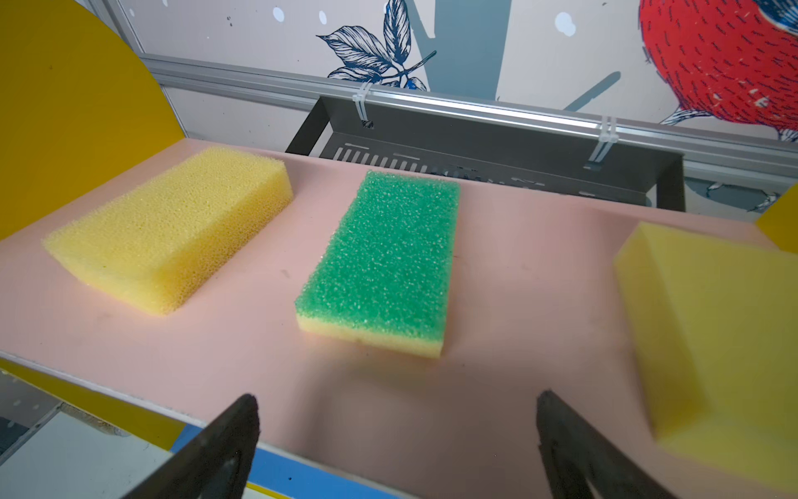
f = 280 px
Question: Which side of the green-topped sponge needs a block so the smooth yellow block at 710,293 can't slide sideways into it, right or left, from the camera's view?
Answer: right

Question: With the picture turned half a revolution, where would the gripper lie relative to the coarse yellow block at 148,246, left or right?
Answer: left

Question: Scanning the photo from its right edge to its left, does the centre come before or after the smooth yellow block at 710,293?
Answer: after

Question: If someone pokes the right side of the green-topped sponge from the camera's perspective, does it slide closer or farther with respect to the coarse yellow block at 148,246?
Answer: closer

